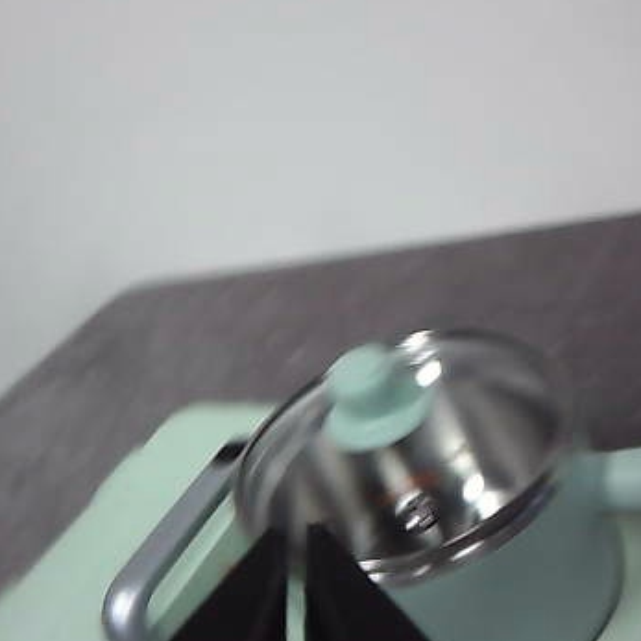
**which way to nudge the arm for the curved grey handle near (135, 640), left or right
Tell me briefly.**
Confirmed: left.

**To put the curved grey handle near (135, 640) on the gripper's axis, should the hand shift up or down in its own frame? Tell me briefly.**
It's down in the gripper's frame.

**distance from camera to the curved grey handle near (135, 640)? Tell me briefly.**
Approximately 39.4 cm.

